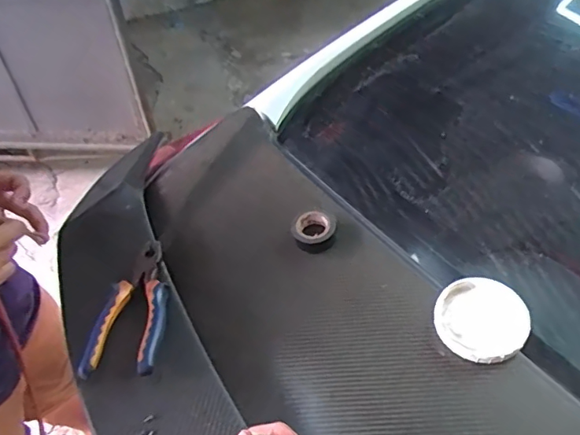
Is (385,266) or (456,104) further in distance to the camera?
(456,104)

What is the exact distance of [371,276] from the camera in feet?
1.921

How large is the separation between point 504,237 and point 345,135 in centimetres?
27.9

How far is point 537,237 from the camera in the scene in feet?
1.923

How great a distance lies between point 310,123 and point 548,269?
1.319 feet

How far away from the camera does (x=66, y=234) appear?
0.633 m

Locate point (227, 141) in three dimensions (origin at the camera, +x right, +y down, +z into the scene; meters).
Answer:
(-0.090, -0.111, 0.746)

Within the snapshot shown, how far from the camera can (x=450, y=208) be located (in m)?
0.634

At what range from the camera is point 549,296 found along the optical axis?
0.551 m

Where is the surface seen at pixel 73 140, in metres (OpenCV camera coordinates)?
(-0.742, -0.264, 1.783)

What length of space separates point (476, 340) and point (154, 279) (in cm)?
35.3

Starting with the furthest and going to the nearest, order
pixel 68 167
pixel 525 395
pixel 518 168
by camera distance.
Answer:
1. pixel 68 167
2. pixel 518 168
3. pixel 525 395

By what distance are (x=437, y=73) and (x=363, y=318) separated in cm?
41.5

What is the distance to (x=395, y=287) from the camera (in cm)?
57.4

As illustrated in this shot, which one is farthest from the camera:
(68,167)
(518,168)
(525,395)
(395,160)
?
(68,167)

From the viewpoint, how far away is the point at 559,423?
45.3cm

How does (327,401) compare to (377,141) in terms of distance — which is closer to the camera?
(327,401)

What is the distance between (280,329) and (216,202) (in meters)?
0.206

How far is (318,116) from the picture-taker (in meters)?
0.793

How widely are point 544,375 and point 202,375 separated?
33.7 centimetres

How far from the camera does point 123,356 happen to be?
510 mm

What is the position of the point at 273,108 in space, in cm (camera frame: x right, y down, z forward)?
(-2.5, -17.2, 80.4)

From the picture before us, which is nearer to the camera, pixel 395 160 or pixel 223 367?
pixel 223 367
